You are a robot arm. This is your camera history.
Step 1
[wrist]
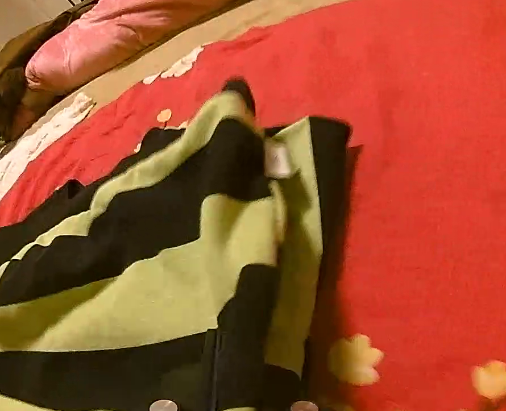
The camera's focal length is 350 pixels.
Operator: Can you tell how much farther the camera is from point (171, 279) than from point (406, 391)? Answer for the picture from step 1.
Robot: 47 mm
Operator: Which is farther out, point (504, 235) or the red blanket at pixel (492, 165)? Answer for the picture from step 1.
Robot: The red blanket at pixel (492, 165)
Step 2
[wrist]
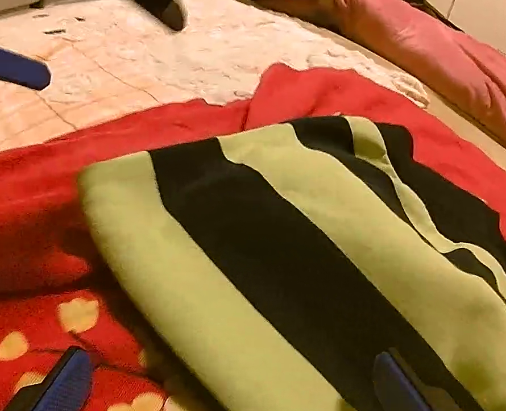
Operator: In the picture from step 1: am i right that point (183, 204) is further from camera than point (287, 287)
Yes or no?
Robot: Yes
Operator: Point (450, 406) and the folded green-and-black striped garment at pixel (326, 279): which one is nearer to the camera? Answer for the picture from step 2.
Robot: Point (450, 406)
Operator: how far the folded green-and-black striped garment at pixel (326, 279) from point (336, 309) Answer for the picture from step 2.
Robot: 12 mm
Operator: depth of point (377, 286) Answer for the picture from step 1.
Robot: 138 mm
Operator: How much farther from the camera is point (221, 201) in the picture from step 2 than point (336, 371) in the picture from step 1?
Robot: 22 mm
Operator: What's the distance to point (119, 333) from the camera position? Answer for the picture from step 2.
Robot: 114 mm
